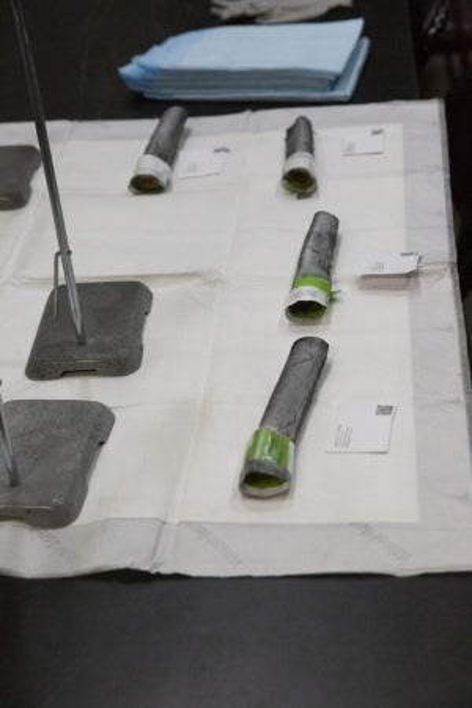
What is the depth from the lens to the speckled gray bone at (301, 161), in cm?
230.2
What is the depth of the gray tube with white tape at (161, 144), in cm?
236.8
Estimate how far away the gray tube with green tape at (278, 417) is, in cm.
175.0
